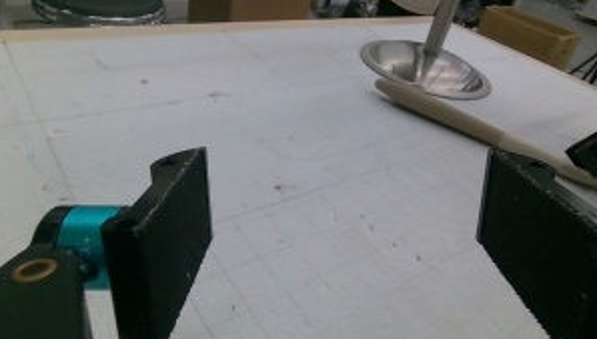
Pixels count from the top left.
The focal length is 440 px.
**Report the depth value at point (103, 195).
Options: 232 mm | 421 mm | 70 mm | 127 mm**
232 mm

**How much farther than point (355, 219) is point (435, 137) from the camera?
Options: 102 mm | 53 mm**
102 mm

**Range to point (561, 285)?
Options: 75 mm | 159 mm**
75 mm

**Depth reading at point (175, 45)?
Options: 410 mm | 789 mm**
410 mm

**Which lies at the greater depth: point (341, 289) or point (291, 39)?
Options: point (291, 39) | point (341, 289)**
point (291, 39)

